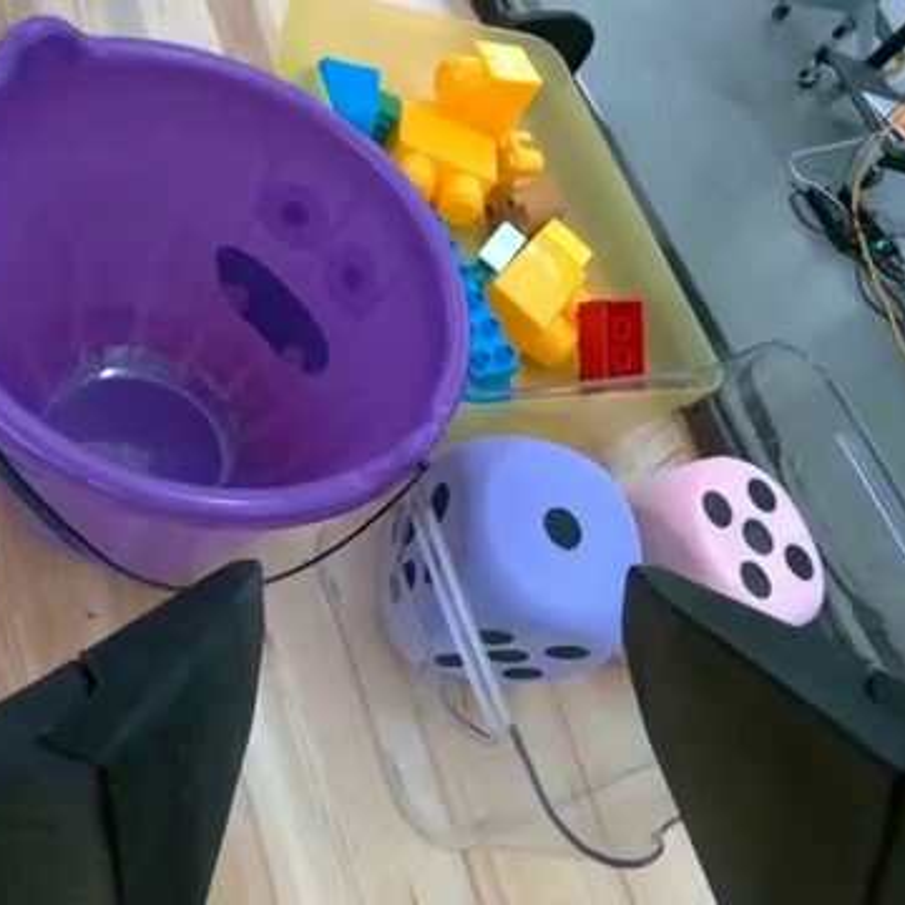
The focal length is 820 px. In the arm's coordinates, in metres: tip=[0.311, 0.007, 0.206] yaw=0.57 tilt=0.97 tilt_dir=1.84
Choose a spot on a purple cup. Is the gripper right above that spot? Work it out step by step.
Purple cup: at (182, 315)
Spot straight below the gripper: (145, 814)
Error right in the image ~ -0.018 m (as if seen from straight overhead; perspective puts the point's pixel right of the landing spot)
Error up in the image ~ 0.189 m
Image right, in the arm's axes = (cos(yaw), sin(yaw)) = (cos(0.57), sin(0.57)) = (0.842, 0.540)
Image up, in the arm's axes = (-sin(yaw), cos(yaw)) = (-0.540, 0.842)
Move = error right * image right + error up * image up = -0.018 * (0.842, 0.540) + 0.189 * (-0.540, 0.842) = (-0.117, 0.149) m
Target = tip + move = (0.311, 0.007) + (-0.117, 0.149) = (0.194, 0.156) m
Distance to move = sqrt((-0.117)**2 + 0.149**2) = 0.189 m
Lined up (within 0.02 m)? 0.189 >= 0.02, so no
